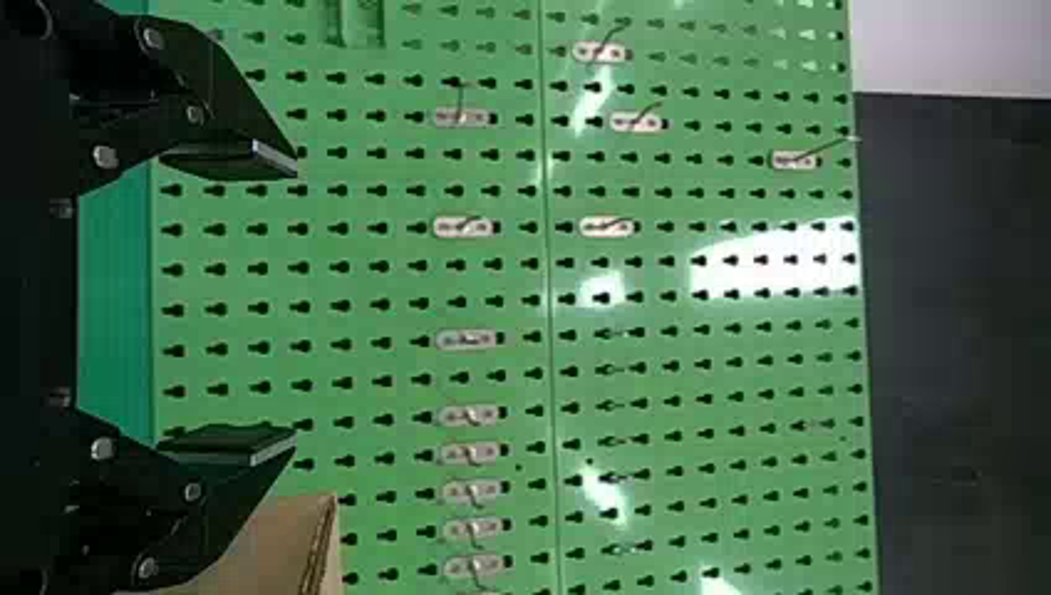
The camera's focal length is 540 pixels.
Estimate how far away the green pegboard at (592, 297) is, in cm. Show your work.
Physical size ≈ 108.6 cm
Opposite edges: (154, 297), (858, 297)
Apparent size = 858 - 154 = 704 px
Distance from the camera = focal length * physical size / apparent size = 540 * 108.6 / 704 = 83.3 cm
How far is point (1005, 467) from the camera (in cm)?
191.3
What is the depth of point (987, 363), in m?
1.902
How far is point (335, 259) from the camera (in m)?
0.762
